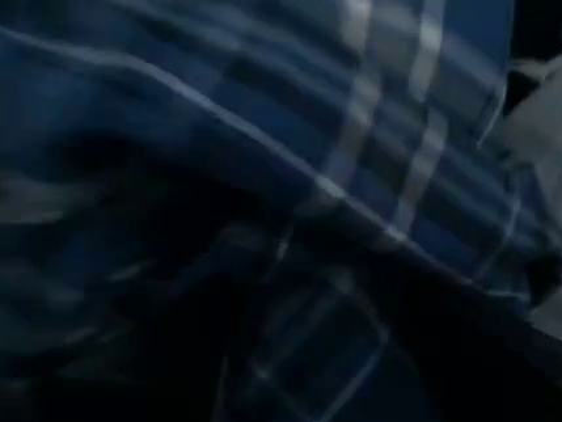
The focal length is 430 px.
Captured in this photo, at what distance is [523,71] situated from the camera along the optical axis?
154 mm

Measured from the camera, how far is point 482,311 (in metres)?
0.08

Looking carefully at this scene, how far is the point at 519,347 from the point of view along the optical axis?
0.219 ft

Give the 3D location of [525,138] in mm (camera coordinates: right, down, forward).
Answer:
(86, -25, 150)

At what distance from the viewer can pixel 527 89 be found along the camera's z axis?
15.3 cm

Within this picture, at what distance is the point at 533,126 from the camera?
0.491 ft

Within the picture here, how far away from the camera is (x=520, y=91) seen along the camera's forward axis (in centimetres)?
15.4

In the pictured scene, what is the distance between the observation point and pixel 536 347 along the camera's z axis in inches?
2.62

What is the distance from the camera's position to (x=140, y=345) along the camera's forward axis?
0.07 m

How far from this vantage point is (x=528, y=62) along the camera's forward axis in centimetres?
15.4
